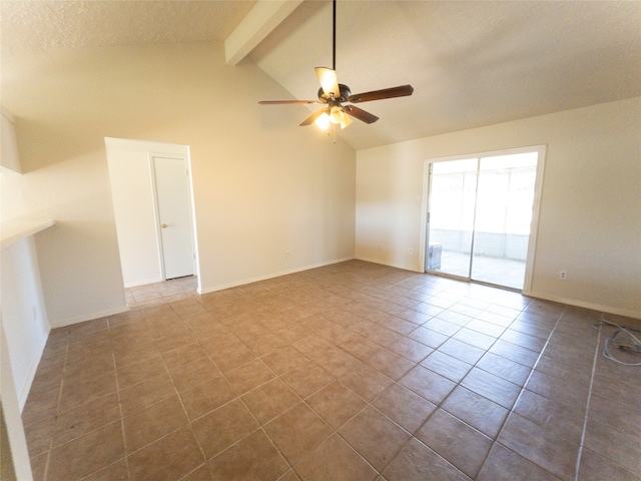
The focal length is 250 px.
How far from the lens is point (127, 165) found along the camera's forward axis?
4145 millimetres

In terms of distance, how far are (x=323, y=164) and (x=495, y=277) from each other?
3.92m

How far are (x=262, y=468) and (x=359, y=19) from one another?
4039 millimetres

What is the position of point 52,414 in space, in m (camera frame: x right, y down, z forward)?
(-1.82, 1.18, 1.73)

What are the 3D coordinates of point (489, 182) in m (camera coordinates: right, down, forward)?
(3.55, -1.21, 5.34)

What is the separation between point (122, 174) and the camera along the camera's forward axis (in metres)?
4.12

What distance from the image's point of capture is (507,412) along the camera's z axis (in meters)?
1.72

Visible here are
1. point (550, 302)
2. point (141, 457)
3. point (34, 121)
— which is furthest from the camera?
point (550, 302)

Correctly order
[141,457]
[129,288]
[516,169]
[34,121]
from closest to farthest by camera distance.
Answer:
1. [141,457]
2. [34,121]
3. [129,288]
4. [516,169]

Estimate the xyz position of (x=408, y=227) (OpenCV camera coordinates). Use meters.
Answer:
(1.78, -0.25, 5.16)

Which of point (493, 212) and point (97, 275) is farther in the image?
point (493, 212)

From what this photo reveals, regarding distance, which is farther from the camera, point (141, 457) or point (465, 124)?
point (465, 124)

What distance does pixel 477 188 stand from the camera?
4277mm

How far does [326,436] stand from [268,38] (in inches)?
177

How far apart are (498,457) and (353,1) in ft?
13.0

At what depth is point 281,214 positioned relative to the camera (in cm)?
472

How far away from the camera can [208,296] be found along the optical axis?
386 centimetres

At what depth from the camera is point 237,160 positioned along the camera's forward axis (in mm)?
4066

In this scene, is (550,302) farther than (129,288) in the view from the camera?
No

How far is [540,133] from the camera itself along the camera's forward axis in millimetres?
3492

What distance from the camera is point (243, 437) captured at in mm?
1551

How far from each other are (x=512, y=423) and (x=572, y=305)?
2.80 m

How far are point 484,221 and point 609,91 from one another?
3.54 meters
